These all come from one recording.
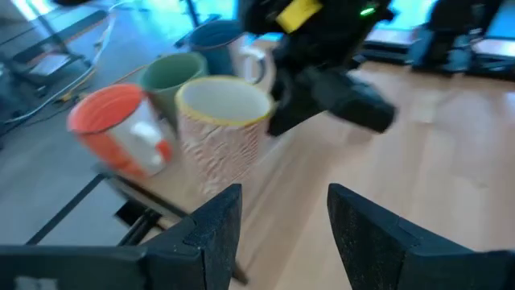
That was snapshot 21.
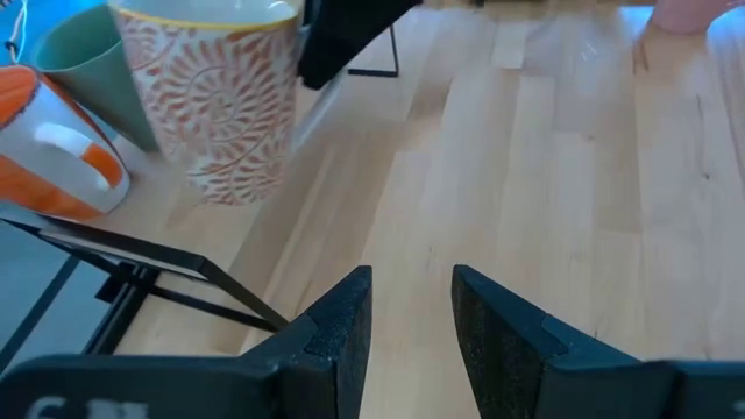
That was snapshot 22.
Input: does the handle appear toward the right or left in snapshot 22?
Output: left
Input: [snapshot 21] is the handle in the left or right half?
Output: left
